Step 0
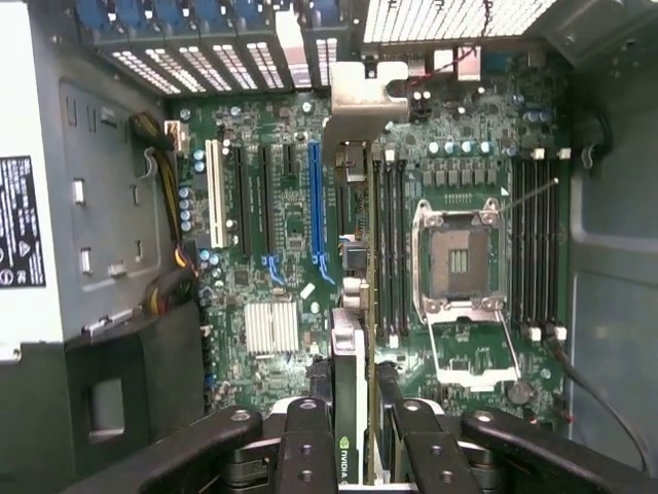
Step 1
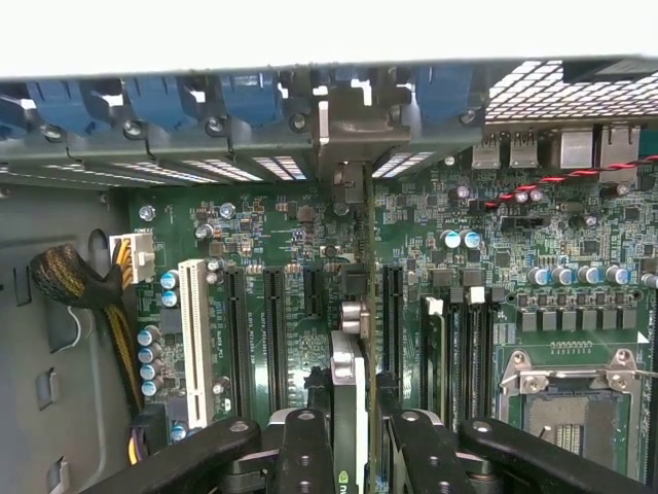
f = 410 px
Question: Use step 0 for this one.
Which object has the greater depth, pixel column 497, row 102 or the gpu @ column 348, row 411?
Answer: Pixel column 497, row 102, I'd say.

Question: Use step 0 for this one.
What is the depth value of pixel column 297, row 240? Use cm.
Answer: Maybe 34.0 cm.

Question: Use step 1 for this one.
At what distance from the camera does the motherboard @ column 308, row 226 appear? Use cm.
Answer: Estimated at 21.1 cm.

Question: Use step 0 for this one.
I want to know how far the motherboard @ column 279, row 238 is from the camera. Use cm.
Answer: About 34.0 cm.

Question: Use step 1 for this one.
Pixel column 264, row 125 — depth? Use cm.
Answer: It's 9.6 cm away.

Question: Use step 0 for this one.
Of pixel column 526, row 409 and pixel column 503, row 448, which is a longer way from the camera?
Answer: That would be pixel column 526, row 409.

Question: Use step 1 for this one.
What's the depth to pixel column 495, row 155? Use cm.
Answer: I'd say 19.0 cm.

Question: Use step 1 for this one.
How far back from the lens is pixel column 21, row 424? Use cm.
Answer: Roughly 14.5 cm from the viewpoint.

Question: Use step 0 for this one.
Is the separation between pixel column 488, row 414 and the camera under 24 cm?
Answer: yes

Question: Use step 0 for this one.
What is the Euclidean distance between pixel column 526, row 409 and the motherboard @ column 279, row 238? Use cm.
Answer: It's about 25.9 cm.

